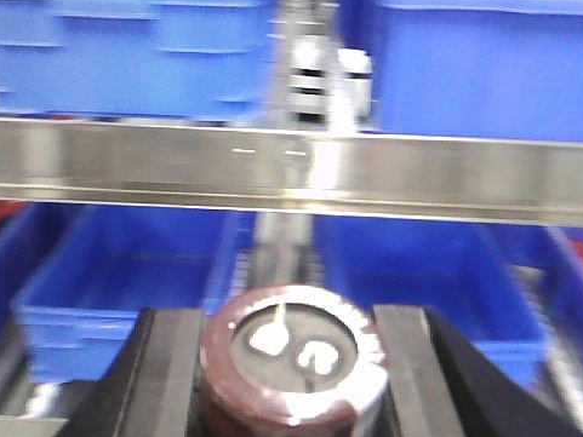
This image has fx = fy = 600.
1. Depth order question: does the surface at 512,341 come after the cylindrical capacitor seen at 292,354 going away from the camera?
Yes
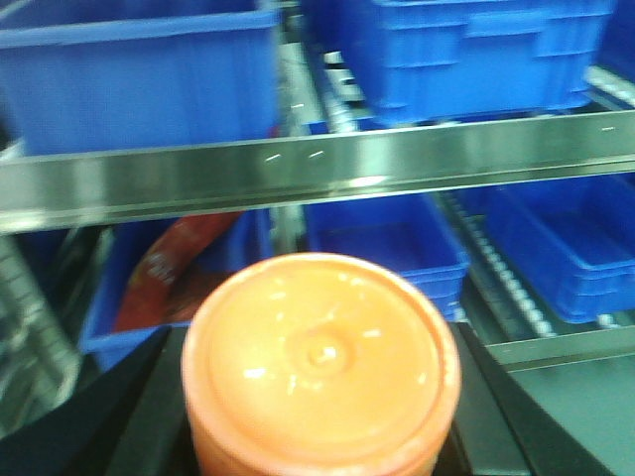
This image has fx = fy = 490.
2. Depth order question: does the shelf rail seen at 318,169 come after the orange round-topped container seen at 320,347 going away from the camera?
Yes
